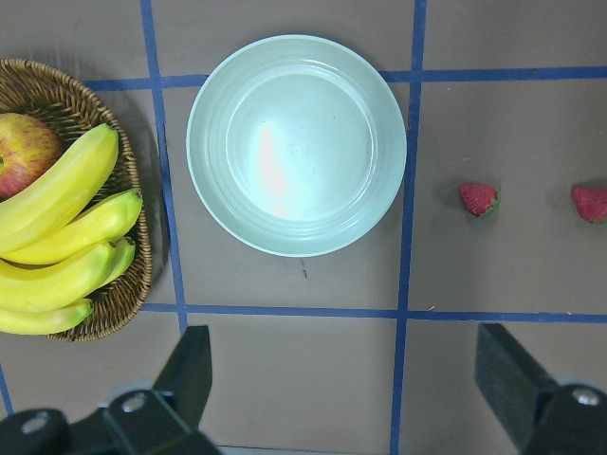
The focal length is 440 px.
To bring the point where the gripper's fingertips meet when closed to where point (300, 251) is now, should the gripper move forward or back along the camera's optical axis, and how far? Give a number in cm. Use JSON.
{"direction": "forward", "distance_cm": 26.8}

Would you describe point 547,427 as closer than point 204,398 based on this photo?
Yes

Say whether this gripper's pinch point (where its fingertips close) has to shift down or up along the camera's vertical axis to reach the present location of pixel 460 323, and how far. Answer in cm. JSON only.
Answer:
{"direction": "down", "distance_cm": 6.4}

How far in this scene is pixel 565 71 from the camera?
1.248 ft

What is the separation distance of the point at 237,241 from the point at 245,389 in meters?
0.184

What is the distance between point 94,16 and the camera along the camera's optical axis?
401 millimetres

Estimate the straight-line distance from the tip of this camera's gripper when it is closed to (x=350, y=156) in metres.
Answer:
0.275

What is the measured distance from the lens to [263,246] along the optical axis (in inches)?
16.84

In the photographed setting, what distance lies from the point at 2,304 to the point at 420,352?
41.6 cm

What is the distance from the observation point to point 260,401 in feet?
1.703

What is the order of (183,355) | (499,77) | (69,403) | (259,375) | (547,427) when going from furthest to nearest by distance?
(69,403) > (259,375) > (499,77) > (183,355) > (547,427)

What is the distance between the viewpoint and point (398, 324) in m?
0.472

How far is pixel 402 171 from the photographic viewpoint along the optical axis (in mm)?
394

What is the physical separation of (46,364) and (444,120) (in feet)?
1.727

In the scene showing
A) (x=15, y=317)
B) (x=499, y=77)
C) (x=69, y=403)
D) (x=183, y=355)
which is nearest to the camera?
(x=183, y=355)

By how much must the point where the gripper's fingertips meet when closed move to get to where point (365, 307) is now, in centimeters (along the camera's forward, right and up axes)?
(31.0, 4.6, -4.7)

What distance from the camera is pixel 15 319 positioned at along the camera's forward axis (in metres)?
0.428

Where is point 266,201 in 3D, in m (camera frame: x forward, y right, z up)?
(0.432, -0.044, 0.024)

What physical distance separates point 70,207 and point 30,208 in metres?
0.030

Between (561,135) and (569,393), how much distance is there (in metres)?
0.360

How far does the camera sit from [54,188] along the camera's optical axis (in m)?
0.372

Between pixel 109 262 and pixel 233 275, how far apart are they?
12.4 centimetres

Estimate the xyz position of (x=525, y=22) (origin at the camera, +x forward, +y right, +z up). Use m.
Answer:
(0.371, 0.180, 0.172)

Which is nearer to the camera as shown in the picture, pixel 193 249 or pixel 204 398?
pixel 204 398

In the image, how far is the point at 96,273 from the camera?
39.6 cm

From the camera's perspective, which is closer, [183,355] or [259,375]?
[183,355]

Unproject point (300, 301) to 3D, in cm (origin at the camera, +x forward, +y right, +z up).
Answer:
(47.3, -1.2, -8.1)
